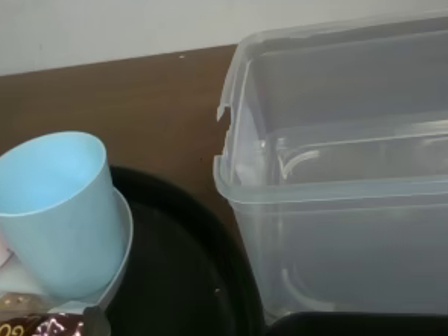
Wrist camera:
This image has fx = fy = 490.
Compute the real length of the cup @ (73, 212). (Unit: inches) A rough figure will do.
4 in.
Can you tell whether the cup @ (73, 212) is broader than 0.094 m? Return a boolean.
False
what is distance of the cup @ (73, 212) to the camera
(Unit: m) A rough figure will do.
0.26 m.
